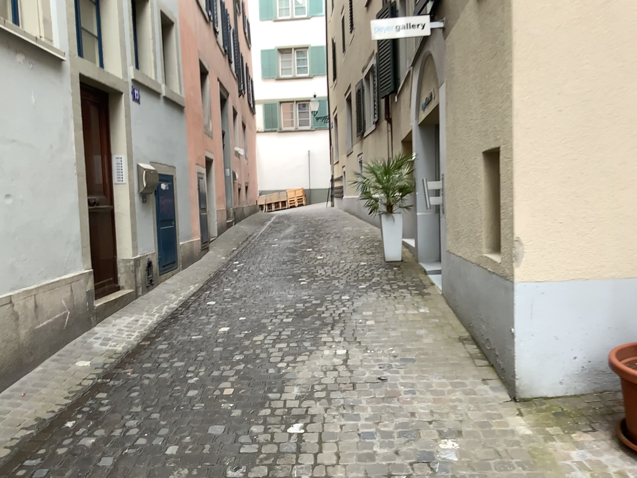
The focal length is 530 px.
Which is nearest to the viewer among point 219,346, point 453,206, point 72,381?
point 72,381

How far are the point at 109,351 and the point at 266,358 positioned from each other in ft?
4.44

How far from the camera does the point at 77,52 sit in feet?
15.7

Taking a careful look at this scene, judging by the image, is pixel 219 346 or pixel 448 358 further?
pixel 219 346

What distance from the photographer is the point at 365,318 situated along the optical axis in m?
4.98

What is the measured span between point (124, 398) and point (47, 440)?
1.92ft

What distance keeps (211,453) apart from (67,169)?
287 centimetres

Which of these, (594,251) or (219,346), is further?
(219,346)

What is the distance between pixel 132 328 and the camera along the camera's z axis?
495 centimetres

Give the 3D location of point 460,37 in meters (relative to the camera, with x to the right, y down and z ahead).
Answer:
(1.20, -1.65, 4.30)

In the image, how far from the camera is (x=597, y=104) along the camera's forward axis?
3.06 metres

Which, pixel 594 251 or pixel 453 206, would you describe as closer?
pixel 594 251

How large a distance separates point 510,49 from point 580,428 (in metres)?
2.13

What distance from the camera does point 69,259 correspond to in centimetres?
447

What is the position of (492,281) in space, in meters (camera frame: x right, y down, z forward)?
(1.19, 0.28, 3.50)

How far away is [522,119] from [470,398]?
5.55 ft

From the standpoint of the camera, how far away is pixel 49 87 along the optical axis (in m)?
4.19

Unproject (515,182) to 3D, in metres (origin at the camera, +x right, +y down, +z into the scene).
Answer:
(1.17, -0.33, 3.06)

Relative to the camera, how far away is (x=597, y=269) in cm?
315

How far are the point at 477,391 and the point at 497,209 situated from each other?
45.8 inches

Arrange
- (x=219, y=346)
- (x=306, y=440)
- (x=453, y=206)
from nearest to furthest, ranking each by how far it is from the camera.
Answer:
(x=306, y=440)
(x=219, y=346)
(x=453, y=206)

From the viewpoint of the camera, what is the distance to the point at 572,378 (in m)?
3.18

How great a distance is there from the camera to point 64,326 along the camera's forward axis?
434 cm
